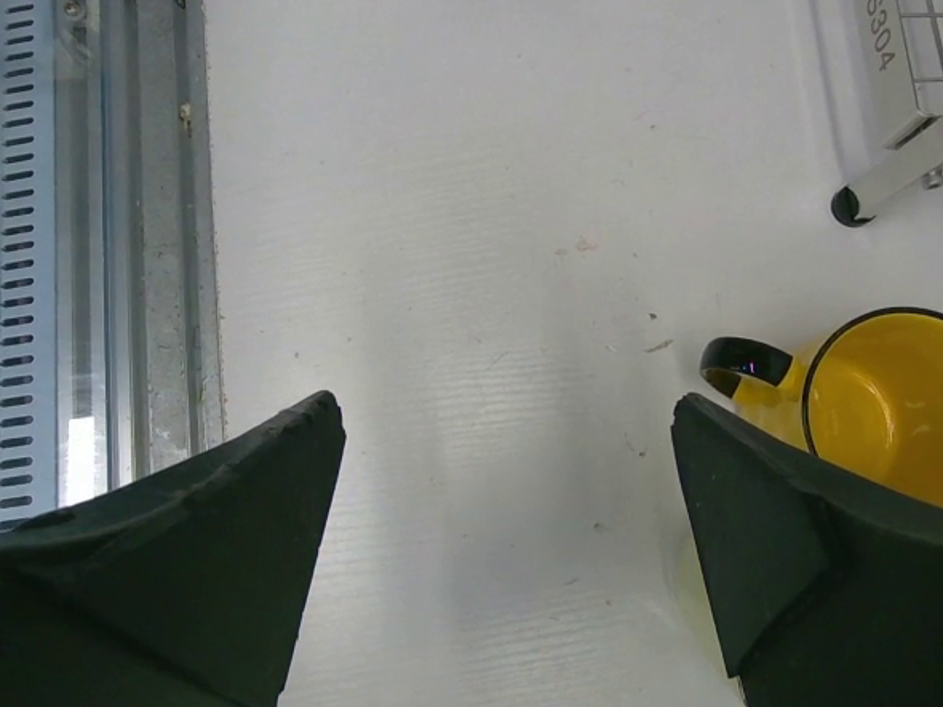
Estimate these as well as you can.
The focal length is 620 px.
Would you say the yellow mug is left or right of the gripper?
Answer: Right!
